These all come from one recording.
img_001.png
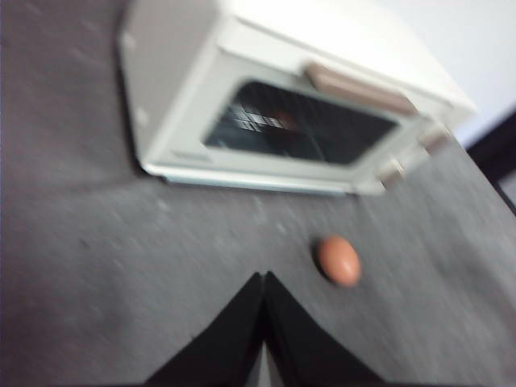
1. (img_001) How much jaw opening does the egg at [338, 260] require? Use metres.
0.047 meters
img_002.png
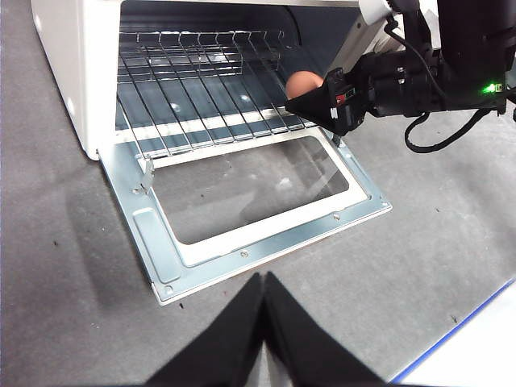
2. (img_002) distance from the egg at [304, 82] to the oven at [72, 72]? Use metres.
0.245 meters
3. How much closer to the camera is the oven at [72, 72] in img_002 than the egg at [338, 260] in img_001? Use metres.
0.119 meters
